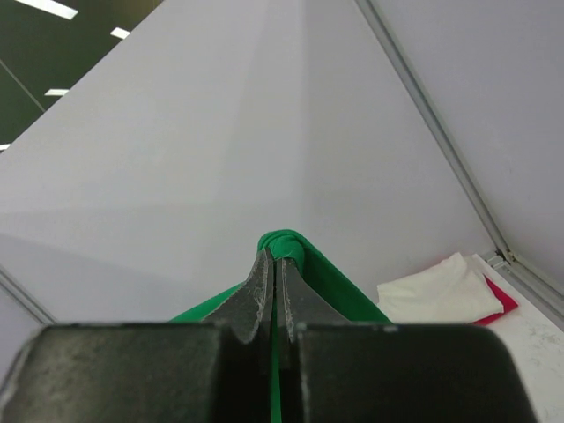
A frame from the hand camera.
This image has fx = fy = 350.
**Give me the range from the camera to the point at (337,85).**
782 mm

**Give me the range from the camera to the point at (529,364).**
590 mm

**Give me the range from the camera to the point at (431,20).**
566 mm

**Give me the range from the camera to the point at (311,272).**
145 mm

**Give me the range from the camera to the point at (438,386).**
31 mm

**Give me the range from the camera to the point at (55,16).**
1143 mm

